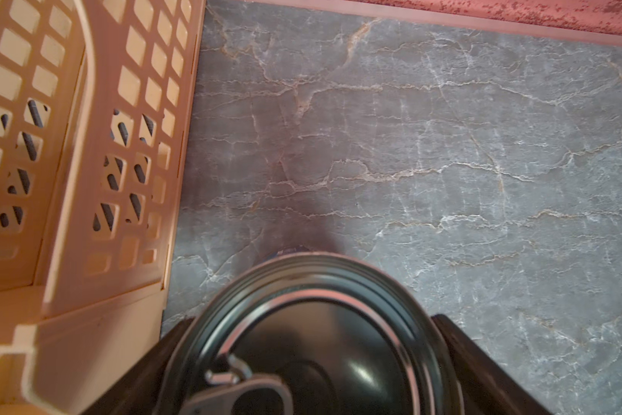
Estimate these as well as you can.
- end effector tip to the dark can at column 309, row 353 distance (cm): 1.8
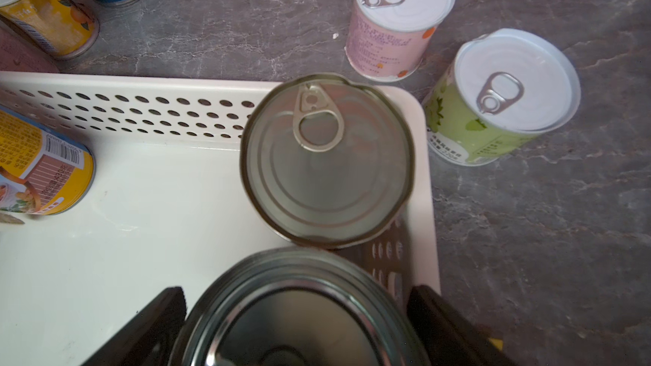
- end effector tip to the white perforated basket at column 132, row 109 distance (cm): 17.0
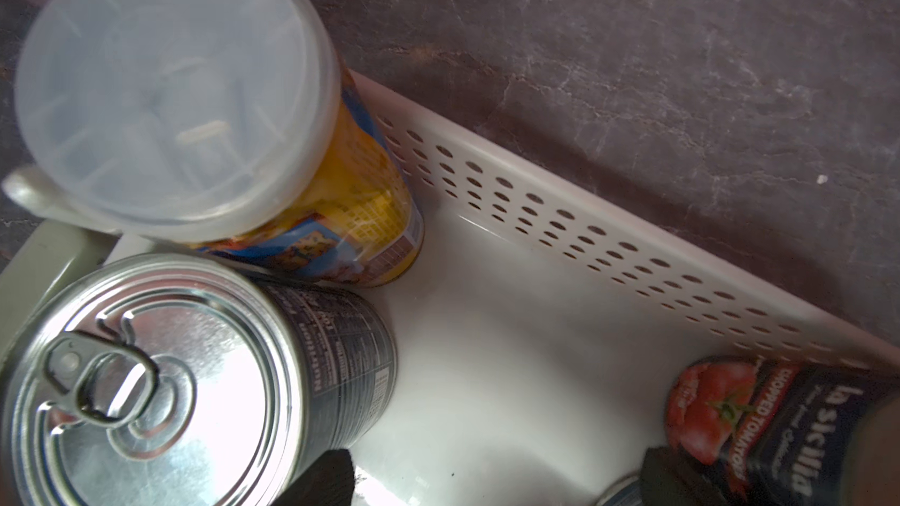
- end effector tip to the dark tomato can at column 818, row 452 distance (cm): 10.4
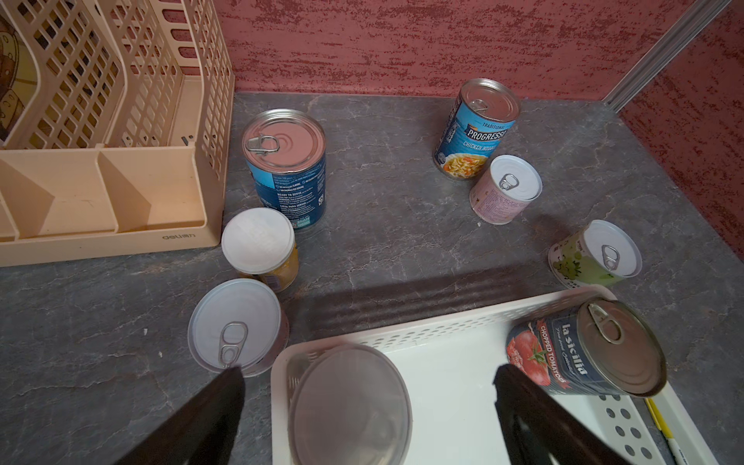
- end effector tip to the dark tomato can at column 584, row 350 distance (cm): 21.6
